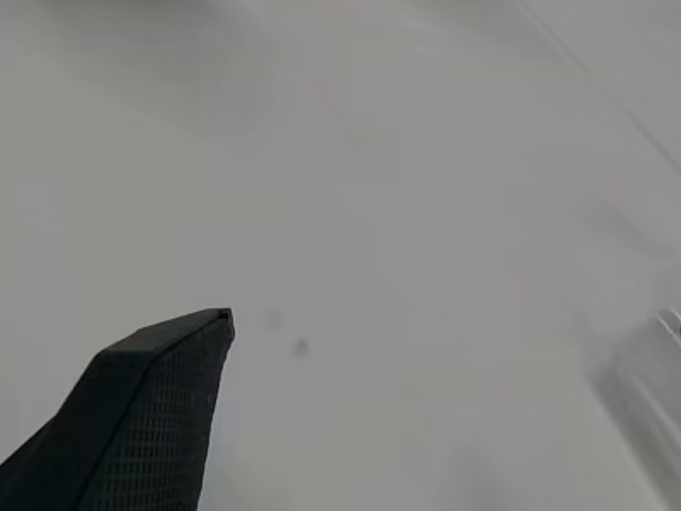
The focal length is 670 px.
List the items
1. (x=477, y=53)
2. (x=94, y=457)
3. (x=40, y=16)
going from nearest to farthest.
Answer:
(x=94, y=457), (x=40, y=16), (x=477, y=53)

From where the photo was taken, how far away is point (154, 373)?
2.95 inches

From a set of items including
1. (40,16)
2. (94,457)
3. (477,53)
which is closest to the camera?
(94,457)

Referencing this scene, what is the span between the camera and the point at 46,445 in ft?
0.213

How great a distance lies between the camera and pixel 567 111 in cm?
32.2

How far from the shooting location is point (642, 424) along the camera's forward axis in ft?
0.735

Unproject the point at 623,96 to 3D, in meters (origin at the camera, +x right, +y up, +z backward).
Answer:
(0.150, 0.084, -0.347)

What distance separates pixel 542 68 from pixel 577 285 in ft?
0.447

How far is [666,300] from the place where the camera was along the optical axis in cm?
26.4

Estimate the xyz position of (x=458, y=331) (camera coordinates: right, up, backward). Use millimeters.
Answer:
(40, -26, -225)

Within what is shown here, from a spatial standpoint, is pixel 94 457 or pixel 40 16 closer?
pixel 94 457

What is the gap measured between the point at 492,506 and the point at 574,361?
0.067 meters

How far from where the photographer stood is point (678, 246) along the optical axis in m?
0.286

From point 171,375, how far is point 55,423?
0.015m

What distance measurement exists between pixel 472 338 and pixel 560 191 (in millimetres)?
96

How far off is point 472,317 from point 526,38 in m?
0.189

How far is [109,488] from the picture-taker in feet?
0.210

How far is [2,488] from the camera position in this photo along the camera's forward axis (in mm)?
62

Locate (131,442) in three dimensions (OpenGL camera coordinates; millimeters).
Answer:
(-21, -19, -68)

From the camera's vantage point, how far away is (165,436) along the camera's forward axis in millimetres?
77

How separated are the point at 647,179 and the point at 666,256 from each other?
47 mm
